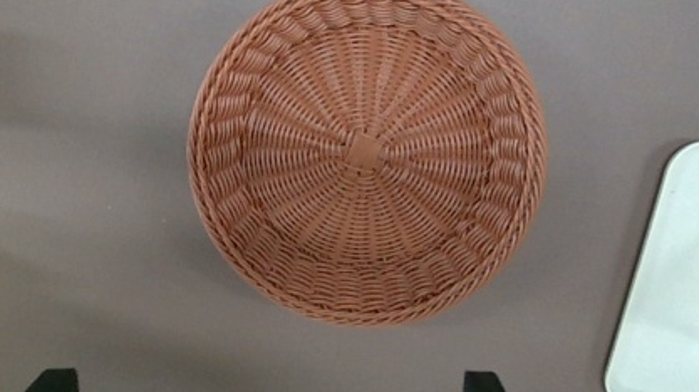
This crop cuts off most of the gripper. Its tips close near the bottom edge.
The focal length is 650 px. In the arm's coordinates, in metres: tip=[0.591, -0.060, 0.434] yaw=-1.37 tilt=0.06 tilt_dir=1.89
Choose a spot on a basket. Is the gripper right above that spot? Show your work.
Basket: at (364, 149)
Spot straight below the gripper: (338, 150)
Gap right in the image ≈ 0.023 m
Gap up in the image ≈ 0.001 m
Image right, in the arm's axes = (cos(yaw), sin(yaw)) = (cos(-1.37), sin(-1.37)) = (0.199, -0.980)
Image up, in the arm's axes = (-sin(yaw), cos(yaw)) = (0.980, 0.199)
Move = gap right × image right + gap up × image up = 0.023 × (0.199, -0.980) + 0.001 × (0.980, 0.199) = (0.006, -0.022) m
Target = tip + move = (0.591, -0.060) + (0.006, -0.022) = (0.597, -0.082) m
Distance to move = √(0.006² + (-0.022)²) = 0.023 m
Lined up (within 0.02 m)? 0.023 ≥ 0.02, so no
